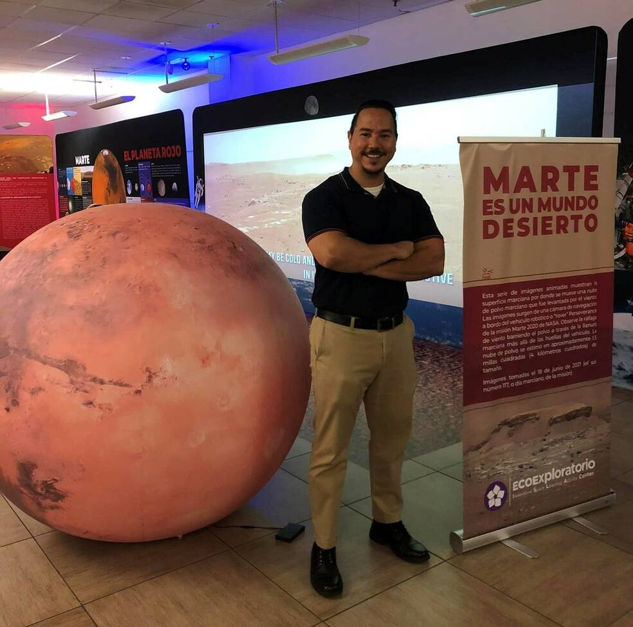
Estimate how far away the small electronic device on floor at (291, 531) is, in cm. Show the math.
Edge pixels: (277, 541), (302, 524)
True size ≈ 13.1 cm
Apparent size = √((302 - 277)² + (541 - 524)²) = 30 px
Focal length ≈ 650 px
Depth = focal length × true size / apparent size = 650 × 13.1 / 30 = 283.8 cm
